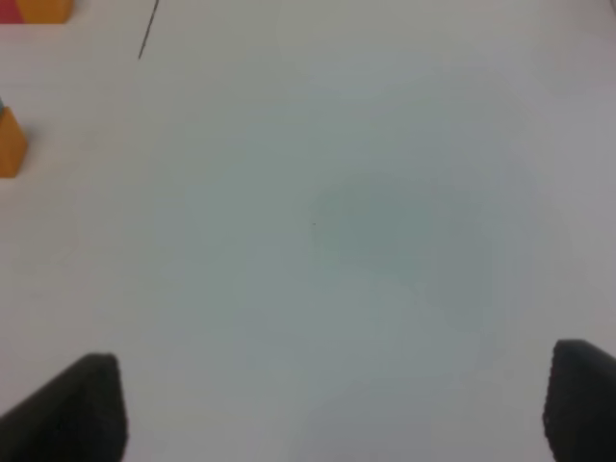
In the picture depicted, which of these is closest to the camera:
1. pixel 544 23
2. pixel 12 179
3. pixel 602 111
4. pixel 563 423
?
pixel 563 423

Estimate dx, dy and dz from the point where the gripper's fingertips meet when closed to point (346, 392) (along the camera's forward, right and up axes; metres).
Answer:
(0.255, 0.020, -0.073)

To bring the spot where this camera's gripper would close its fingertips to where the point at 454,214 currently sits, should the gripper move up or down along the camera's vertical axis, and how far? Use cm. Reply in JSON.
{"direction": "up", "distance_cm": 4.4}

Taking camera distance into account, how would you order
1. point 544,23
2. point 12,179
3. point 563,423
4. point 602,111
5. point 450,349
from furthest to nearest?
point 544,23, point 602,111, point 12,179, point 450,349, point 563,423

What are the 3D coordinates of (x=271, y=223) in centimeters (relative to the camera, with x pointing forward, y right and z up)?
(45.4, -3.0, 0.6)

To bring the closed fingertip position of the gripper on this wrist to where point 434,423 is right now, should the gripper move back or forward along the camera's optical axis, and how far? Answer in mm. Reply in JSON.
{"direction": "forward", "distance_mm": 245}

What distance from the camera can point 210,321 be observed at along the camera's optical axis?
15.84 inches

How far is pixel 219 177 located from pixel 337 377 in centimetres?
19.4

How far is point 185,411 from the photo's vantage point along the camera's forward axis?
365 mm

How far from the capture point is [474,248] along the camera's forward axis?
444 millimetres

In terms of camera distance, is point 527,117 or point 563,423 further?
point 527,117

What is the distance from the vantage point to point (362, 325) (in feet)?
1.324

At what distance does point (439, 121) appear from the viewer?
0.526 m

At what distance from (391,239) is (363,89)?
174mm

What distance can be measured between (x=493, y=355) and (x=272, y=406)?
149 millimetres

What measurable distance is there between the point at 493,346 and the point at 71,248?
308 mm

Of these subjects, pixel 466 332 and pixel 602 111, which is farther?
pixel 602 111

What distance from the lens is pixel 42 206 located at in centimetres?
45.9

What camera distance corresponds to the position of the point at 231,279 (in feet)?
1.388

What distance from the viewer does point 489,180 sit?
48.5 cm

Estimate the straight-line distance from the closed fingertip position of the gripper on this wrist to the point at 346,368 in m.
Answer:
0.272

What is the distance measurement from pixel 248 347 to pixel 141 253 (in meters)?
0.113

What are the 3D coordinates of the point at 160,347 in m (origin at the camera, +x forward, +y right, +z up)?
(0.390, -0.099, -0.077)

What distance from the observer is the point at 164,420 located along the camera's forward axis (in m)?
0.362

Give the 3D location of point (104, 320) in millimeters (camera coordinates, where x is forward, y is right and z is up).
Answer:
(401, -140, -60)

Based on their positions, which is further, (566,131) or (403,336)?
(566,131)

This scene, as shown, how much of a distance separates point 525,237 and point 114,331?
12.10 inches
